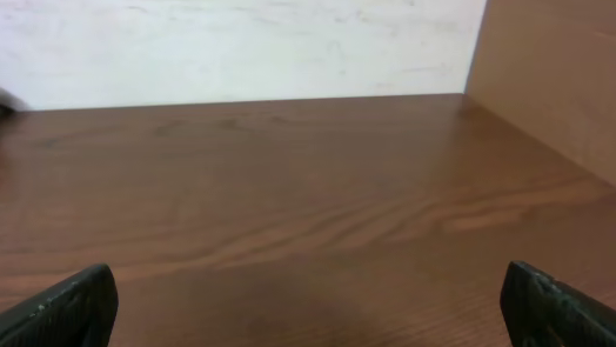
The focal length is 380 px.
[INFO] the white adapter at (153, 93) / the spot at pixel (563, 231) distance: not visible
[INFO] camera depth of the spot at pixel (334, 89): 62.0 cm
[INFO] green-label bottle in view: false
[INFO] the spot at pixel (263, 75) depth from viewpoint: 57.7 cm
